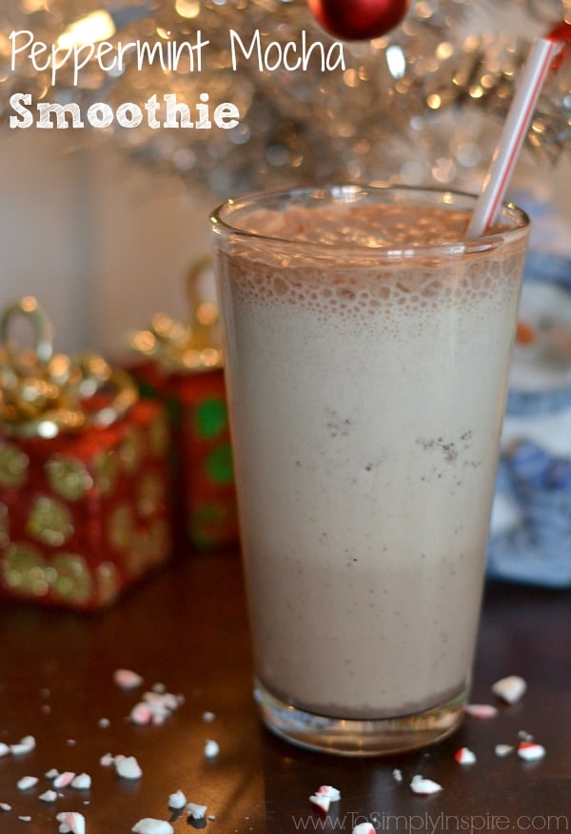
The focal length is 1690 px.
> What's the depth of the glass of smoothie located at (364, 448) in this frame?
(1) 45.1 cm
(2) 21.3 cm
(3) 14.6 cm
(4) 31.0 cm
(1)
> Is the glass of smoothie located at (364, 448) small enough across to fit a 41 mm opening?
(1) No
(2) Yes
(1)
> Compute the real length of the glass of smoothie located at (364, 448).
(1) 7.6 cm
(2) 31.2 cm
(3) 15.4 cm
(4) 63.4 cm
(3)
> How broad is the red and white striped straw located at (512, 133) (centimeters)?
0.6 cm
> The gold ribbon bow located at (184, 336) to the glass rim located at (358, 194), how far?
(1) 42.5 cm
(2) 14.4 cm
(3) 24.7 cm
(2)
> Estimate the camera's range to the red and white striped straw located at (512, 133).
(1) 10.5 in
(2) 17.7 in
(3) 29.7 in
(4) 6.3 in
(2)
